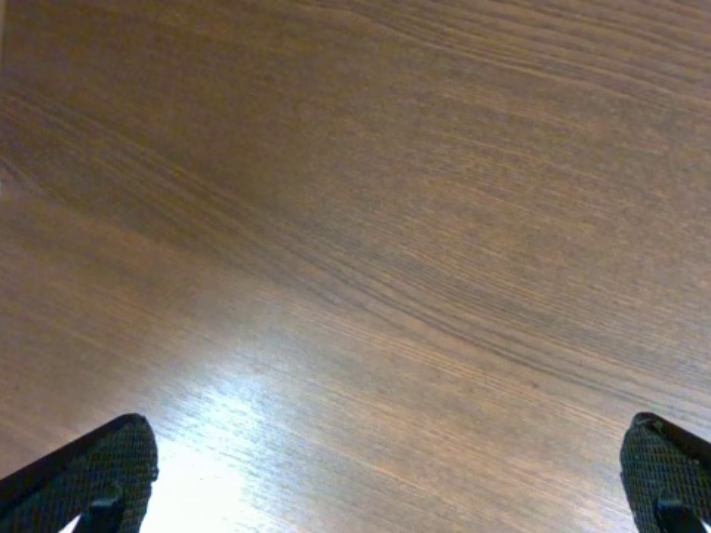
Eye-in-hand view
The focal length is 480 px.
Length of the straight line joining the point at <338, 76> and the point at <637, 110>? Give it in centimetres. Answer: Approx. 17.4 cm
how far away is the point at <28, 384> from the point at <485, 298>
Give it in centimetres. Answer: Approx. 38.4 cm
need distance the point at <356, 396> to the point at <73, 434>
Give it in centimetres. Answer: Approx. 25.5 cm
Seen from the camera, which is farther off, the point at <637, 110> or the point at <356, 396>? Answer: The point at <356, 396>
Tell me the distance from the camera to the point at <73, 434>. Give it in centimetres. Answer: Approx. 41.4 cm
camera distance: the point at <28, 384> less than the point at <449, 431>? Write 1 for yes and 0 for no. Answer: 0
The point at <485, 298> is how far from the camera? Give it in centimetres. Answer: Approx. 28.8 cm
